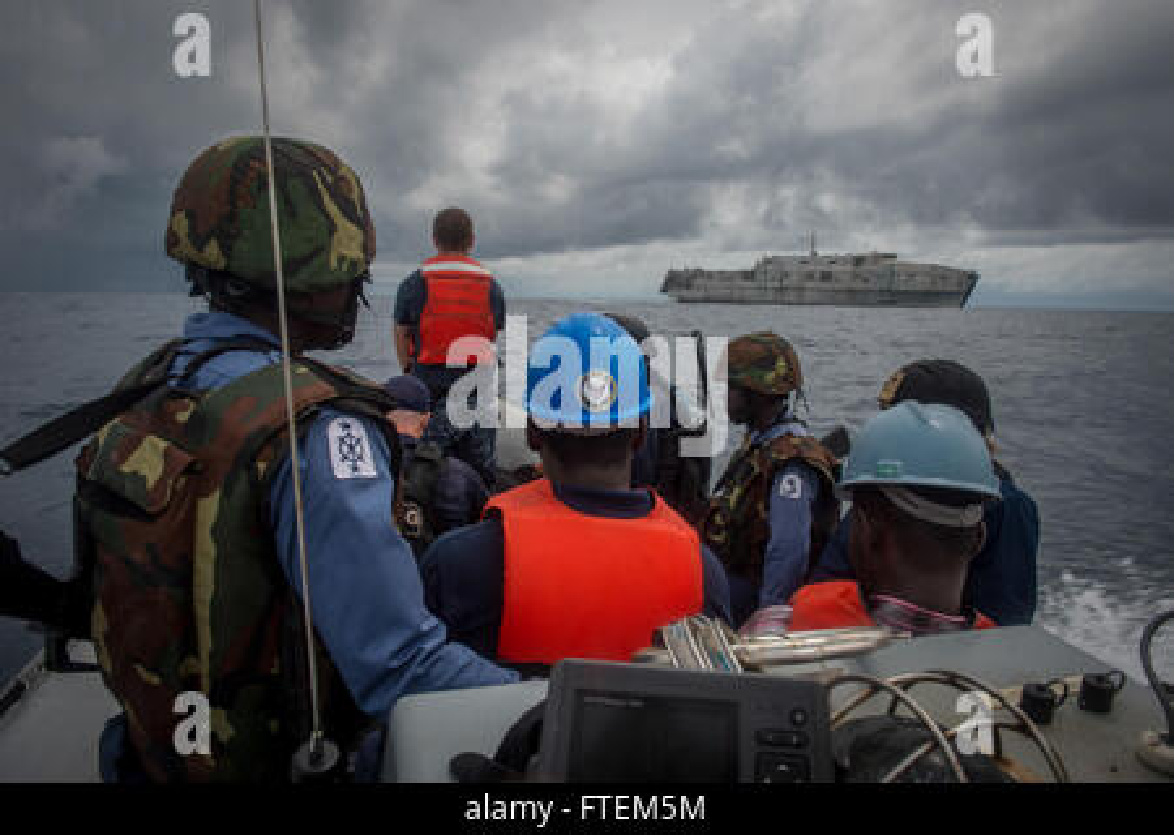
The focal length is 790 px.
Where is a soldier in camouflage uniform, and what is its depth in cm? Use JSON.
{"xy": [238, 502], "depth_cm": 96.7}
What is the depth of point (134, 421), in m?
1.060
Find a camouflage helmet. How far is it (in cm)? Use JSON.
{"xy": [301, 215], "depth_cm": 111.3}
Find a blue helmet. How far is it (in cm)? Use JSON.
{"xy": [922, 452], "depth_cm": 128.4}
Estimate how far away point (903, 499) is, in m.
1.273
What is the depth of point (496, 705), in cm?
82.4
